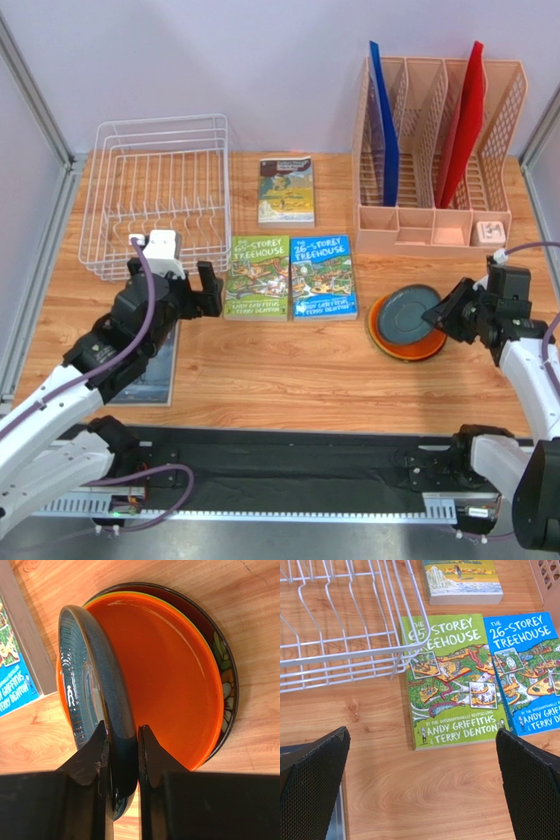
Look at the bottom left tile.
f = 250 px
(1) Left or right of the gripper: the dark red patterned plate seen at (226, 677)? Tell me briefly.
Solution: From what I can see, right.
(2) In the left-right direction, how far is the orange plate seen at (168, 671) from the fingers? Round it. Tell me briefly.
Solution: Just about 0.03 m right.
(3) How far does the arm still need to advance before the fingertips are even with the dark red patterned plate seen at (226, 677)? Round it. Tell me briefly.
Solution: 0.03 m more.
